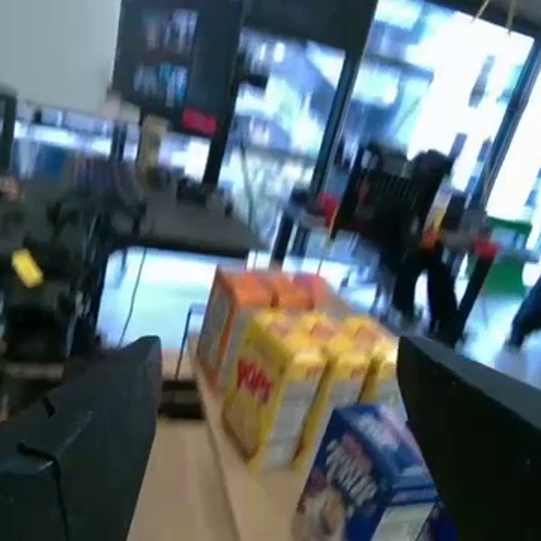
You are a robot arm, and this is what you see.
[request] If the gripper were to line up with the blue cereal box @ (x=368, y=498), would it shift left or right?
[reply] right
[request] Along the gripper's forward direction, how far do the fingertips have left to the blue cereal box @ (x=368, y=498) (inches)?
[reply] 5.4 inches
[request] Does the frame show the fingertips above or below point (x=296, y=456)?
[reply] above
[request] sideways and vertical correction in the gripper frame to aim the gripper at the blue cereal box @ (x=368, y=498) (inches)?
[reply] 2.7 inches right and 7.2 inches down
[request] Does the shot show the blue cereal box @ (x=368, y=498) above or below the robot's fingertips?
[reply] below
